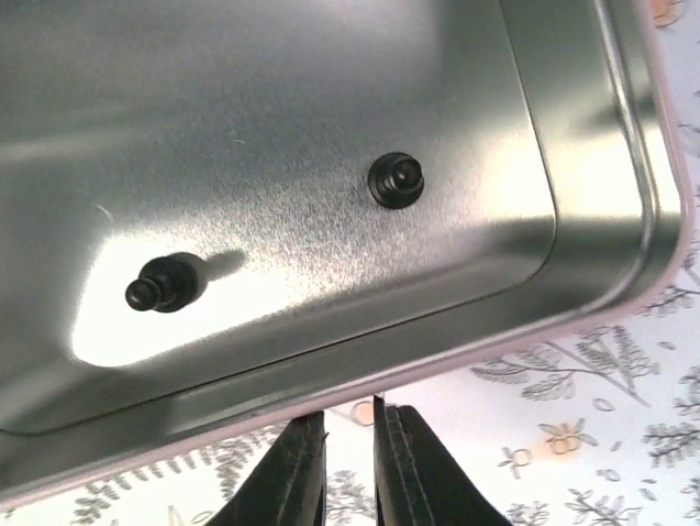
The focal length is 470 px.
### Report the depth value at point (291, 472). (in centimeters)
6.6 cm

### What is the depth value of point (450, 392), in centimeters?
14.6 cm

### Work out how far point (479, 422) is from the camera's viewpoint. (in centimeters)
14.7 cm

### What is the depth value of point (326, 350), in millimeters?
128 mm

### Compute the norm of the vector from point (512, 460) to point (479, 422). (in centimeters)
1.7 cm

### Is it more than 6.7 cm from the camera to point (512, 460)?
yes

